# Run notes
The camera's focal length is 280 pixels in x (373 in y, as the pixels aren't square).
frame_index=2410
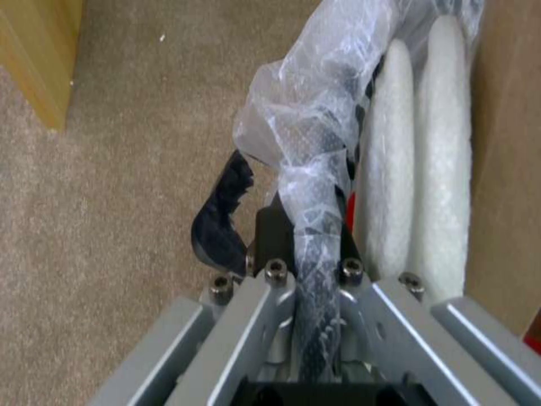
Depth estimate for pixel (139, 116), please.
Approximately 47.3 cm
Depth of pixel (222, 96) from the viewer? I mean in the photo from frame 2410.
Approximately 52.2 cm
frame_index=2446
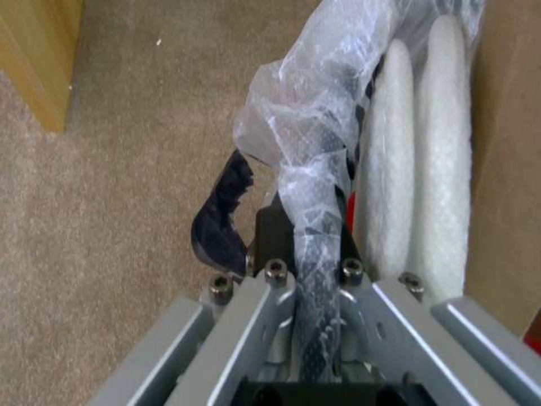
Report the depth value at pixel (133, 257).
Approximately 41.3 cm
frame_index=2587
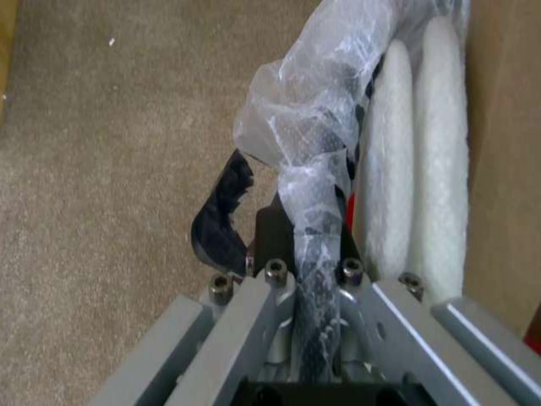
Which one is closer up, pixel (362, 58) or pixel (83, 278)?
Pixel (362, 58)
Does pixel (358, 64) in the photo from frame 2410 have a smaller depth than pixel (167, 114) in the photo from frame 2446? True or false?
True
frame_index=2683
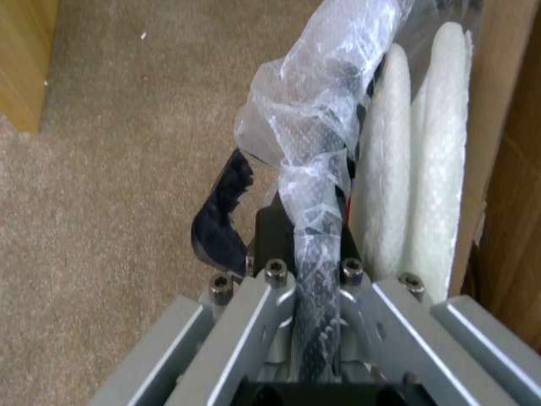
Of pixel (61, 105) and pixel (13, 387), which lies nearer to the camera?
Pixel (13, 387)
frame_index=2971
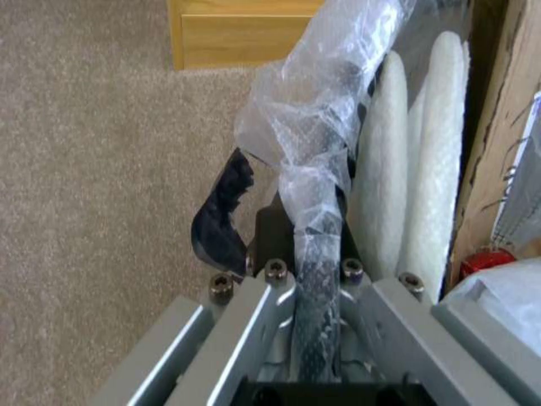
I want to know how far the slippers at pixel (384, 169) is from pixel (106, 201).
Approximately 41.0 cm
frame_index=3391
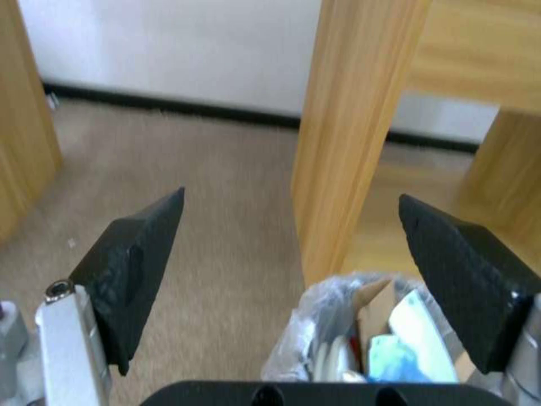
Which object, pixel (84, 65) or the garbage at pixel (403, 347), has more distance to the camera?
Pixel (84, 65)
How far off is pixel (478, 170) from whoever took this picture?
Approximately 84.9 cm
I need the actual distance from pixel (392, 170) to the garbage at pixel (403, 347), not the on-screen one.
Approximately 63.2 cm
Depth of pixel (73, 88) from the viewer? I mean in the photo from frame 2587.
Approximately 44.5 cm
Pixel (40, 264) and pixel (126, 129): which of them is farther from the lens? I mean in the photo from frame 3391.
Pixel (126, 129)
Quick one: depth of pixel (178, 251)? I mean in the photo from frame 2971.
Approximately 41.3 cm
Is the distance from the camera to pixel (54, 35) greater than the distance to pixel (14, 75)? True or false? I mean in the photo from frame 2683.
True
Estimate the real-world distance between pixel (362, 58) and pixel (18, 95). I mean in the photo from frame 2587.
Approximately 53.2 cm
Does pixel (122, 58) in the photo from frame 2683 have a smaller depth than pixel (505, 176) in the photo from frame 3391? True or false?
True
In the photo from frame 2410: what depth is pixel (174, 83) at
Approximately 50.9 cm
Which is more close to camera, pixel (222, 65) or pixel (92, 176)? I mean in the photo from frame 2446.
Pixel (92, 176)
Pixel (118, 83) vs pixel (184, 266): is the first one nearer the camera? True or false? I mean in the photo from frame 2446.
False
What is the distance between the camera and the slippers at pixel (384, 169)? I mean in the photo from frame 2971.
Approximately 11.4 cm
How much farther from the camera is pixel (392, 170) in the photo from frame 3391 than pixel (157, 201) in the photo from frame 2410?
41.3 cm
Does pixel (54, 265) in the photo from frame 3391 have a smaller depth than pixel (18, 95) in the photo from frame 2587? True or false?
False
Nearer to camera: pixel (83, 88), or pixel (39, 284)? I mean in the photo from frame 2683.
Pixel (39, 284)
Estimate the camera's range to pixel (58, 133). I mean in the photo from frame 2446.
Approximately 44.4 cm
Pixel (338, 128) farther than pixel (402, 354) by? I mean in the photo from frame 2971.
Approximately 3.4 cm
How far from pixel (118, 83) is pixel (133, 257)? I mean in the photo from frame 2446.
Approximately 25.3 cm
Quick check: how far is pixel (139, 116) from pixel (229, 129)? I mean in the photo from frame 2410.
Approximately 15.6 cm
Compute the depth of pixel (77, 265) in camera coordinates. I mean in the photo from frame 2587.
Approximately 37.3 cm
